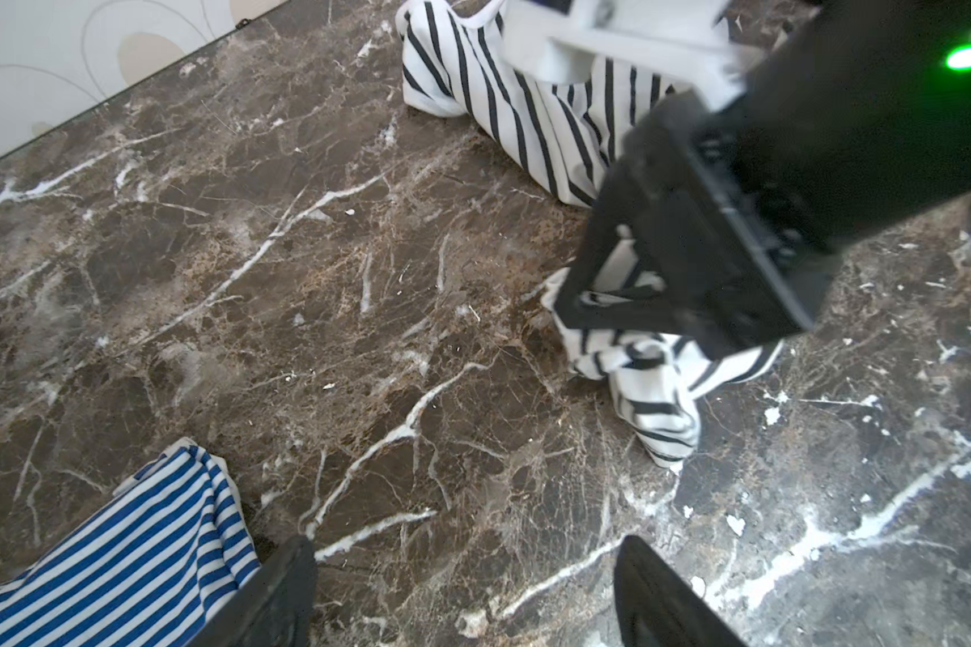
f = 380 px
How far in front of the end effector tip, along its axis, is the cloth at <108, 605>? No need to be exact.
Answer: 52 millimetres
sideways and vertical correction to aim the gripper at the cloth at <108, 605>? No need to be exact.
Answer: 180 millimetres left and 111 millimetres down
